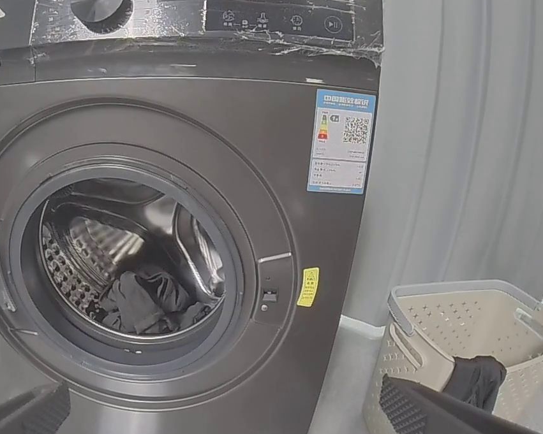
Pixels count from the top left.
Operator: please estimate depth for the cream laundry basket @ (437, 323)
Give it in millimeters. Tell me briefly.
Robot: Its depth is about 760 mm.
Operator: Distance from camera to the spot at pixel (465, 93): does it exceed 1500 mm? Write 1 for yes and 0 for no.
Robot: 0
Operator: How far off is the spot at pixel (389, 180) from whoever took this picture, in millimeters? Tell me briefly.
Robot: Looks like 992 mm.
